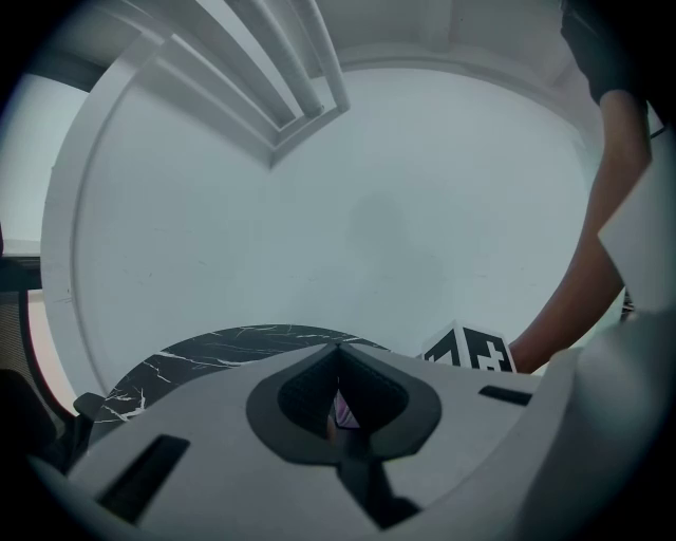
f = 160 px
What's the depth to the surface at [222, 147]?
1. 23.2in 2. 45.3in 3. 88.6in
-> 1. 23.2in
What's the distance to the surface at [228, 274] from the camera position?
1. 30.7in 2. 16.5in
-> 1. 30.7in
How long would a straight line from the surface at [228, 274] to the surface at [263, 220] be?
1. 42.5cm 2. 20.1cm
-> 1. 42.5cm
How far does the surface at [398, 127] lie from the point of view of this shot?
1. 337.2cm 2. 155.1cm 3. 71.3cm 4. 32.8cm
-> 3. 71.3cm
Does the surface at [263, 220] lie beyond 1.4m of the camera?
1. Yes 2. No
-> 2. No
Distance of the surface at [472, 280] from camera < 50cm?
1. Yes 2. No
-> 2. No
